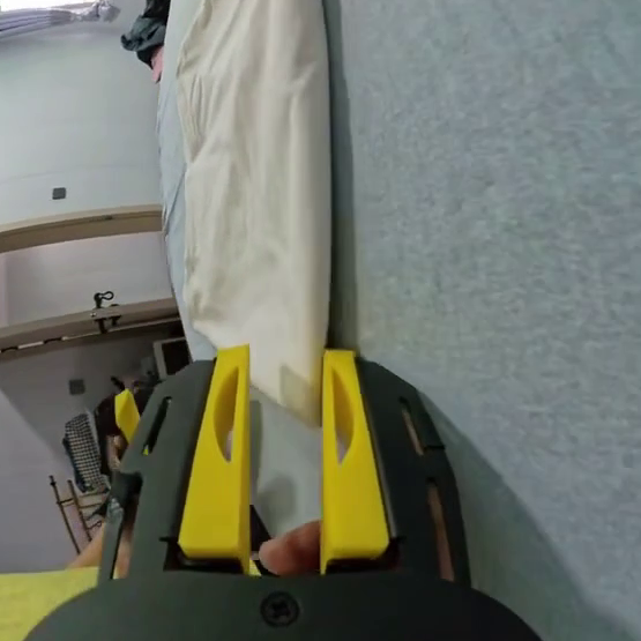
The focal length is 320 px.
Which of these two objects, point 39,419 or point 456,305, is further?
point 39,419

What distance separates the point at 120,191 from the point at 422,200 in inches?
135.89

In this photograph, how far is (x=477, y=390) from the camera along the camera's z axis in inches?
5.71

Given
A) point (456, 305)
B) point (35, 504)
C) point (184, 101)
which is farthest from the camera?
point (35, 504)

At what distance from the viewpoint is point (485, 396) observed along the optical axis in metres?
0.14

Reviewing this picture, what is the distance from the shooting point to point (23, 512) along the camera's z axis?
1.94 meters

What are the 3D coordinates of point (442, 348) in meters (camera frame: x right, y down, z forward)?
(0.064, 0.013, 0.163)

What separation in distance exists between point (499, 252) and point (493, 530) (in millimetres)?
137

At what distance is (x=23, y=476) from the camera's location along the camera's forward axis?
2034 millimetres

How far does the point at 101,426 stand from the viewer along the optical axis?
87.76 inches

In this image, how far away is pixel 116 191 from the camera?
8.749 ft

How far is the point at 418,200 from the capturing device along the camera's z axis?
0.537ft

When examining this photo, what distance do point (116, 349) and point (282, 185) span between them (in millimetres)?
3299

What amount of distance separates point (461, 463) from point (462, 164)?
14.8 centimetres

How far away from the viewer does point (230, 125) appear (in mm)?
328

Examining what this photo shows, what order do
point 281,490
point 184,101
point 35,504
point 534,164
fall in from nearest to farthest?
point 534,164, point 281,490, point 184,101, point 35,504

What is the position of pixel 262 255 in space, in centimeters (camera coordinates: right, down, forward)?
(-5.1, -5.9, 29.0)

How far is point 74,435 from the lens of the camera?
7.153ft

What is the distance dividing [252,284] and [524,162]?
25.4 centimetres

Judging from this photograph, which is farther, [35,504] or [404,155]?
[35,504]

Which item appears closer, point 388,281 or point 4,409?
point 388,281

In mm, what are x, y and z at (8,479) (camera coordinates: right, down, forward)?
(-3008, 1449, 1924)

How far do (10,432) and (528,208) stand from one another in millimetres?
3731
